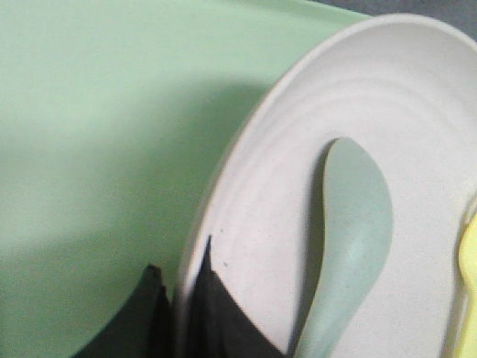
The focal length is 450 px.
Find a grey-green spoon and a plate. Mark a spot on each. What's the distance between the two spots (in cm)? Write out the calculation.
Grey-green spoon: pixel (355, 194), depth ~ 18.7 cm
Plate: pixel (390, 84), depth ~ 18.8 cm
Difference in the image plane ~ 4.8 cm
Depth difference = 18.8 - 18.7 = 0.1 cm
Total distance = sqrt(difference in the image plane**2 + depth difference**2) = sqrt(4.8**2 + 0.1**2) = 4.8 cm
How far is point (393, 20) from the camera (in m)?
0.152
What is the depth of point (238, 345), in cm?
8.2
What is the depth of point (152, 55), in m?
0.235
